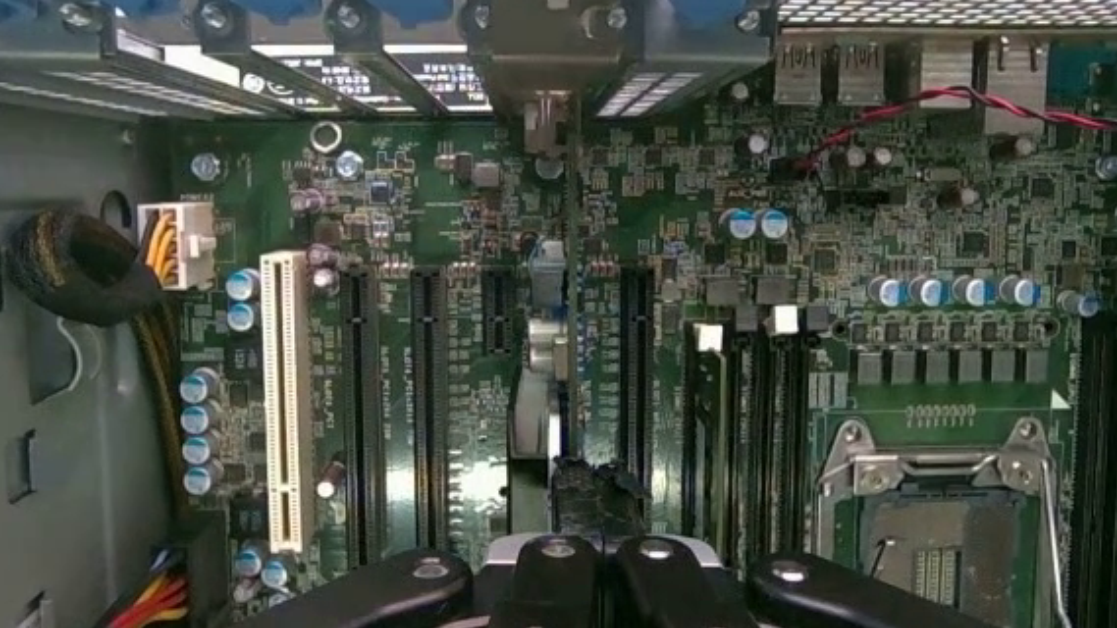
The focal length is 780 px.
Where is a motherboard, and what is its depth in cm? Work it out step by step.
Position in the image: (807, 348)
Opposite edges: (183, 333), (1081, 369)
Size in pixels = √((1081 - 183)² + (369 - 333)²) = 899 px
Real size ≈ 27.5 cm
Depth = focal length × real size / size in pixels = 780 × 27.5 / 899 = 23.9 cm
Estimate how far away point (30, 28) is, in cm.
11.5
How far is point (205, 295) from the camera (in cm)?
22.7
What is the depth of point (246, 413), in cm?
23.0
